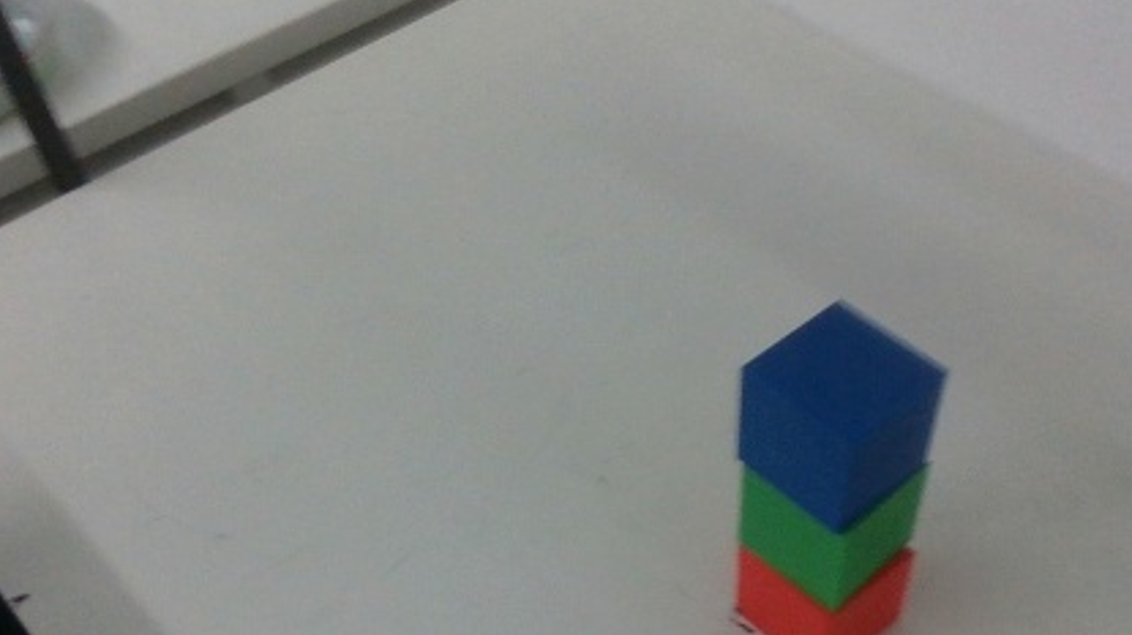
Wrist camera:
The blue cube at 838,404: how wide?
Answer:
7.0 centimetres
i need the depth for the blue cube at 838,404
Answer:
40.3 centimetres
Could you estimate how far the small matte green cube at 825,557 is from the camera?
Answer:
44.9 centimetres
